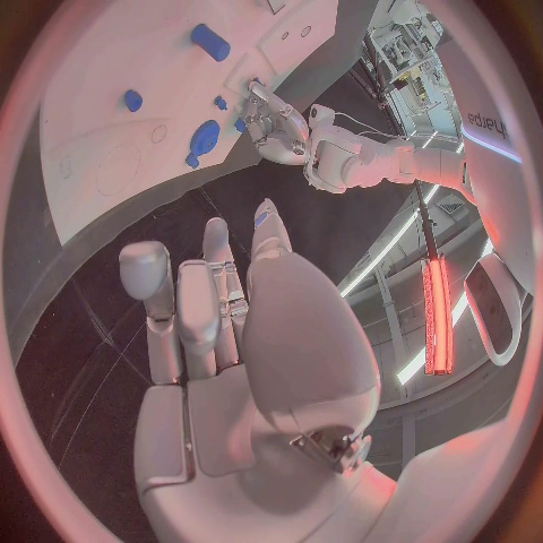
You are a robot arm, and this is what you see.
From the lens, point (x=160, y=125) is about 5.0 in away.
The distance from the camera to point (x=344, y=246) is 48.7 in.
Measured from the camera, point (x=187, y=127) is 6.7 in away.
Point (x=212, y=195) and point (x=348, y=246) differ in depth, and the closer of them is point (x=212, y=195).
